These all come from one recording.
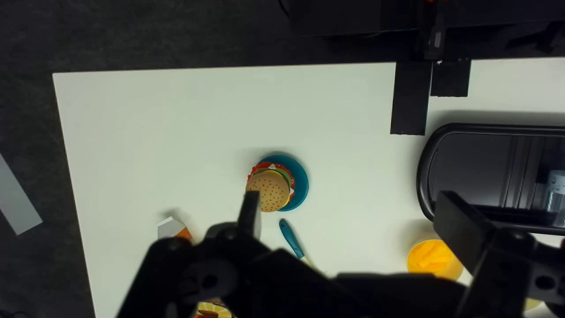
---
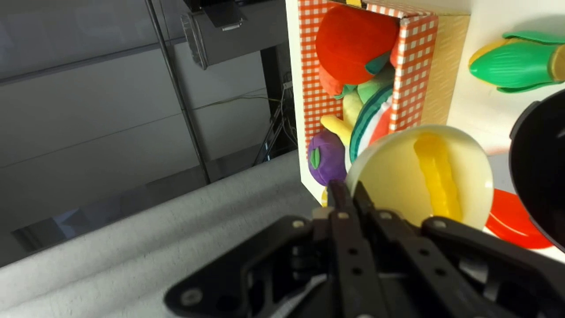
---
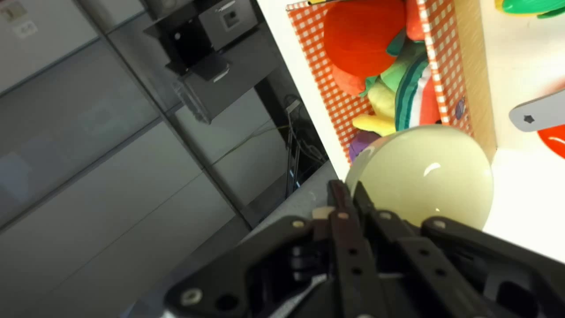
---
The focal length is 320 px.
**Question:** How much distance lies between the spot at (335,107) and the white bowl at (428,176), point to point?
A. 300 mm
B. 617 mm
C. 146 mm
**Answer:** A. 300 mm

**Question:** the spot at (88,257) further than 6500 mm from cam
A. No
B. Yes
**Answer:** A. No

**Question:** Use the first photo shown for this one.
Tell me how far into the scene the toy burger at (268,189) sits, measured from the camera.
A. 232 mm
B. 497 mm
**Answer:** B. 497 mm

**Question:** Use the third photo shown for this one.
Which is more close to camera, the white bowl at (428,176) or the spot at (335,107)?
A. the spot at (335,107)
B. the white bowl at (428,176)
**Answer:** B. the white bowl at (428,176)

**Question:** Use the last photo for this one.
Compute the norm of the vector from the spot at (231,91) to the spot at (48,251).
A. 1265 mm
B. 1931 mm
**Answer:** B. 1931 mm

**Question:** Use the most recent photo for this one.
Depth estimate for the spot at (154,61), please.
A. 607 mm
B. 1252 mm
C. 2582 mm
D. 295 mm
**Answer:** C. 2582 mm

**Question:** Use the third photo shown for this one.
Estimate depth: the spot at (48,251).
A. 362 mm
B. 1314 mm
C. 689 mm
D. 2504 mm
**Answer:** D. 2504 mm

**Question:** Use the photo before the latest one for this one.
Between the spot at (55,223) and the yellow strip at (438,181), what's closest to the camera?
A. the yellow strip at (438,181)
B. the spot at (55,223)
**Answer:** A. the yellow strip at (438,181)

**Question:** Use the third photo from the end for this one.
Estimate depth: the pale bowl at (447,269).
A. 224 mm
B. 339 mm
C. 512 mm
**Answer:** C. 512 mm

